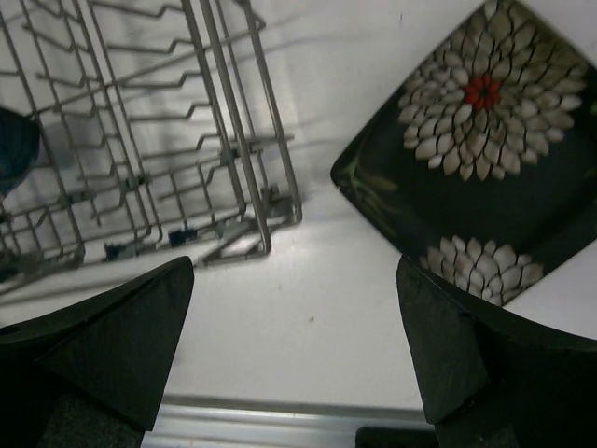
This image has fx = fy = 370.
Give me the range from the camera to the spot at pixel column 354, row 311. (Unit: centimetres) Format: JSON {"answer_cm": 36.8}
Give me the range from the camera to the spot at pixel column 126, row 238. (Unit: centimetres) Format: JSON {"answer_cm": 39.3}
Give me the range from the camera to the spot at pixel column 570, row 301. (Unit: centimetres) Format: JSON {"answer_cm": 32.2}
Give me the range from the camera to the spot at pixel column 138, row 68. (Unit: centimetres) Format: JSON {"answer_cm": 34.9}
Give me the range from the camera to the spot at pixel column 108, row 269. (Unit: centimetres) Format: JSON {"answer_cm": 41.7}
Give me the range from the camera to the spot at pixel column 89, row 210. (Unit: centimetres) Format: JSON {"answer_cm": 39.4}
